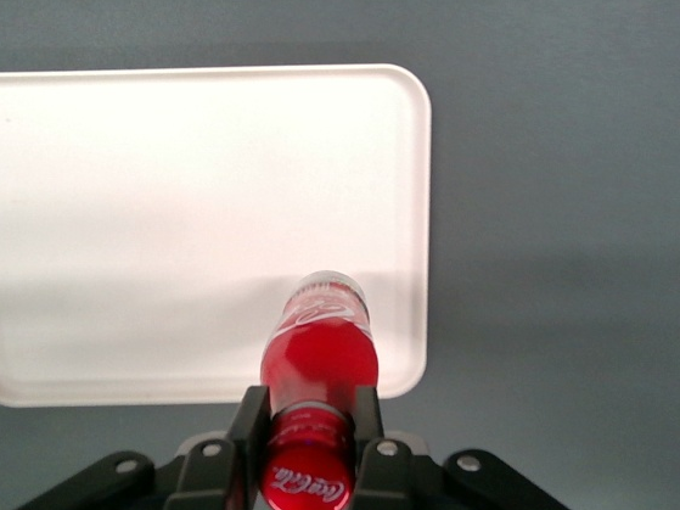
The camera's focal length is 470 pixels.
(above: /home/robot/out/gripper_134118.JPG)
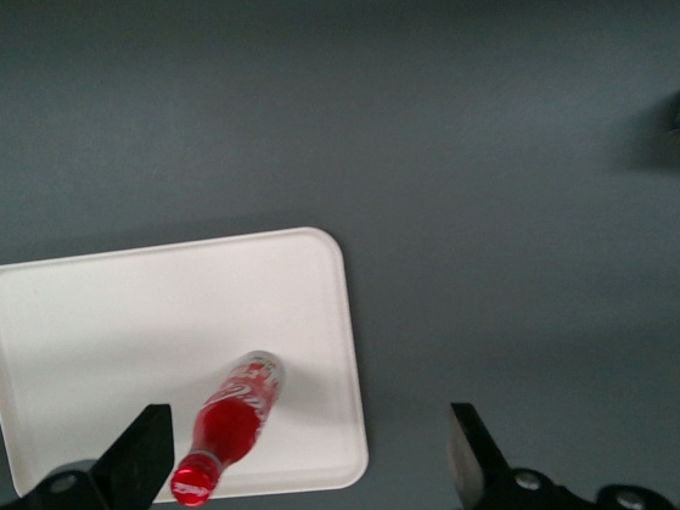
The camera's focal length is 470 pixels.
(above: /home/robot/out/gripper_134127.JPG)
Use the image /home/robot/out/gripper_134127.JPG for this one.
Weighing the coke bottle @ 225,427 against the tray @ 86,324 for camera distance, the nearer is the coke bottle.
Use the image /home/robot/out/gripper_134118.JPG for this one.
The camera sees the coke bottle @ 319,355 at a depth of 0.179m.
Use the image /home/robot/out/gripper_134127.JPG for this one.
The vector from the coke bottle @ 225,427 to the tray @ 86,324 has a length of 0.228m.
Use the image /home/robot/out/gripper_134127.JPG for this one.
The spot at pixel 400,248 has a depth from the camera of 0.448m.
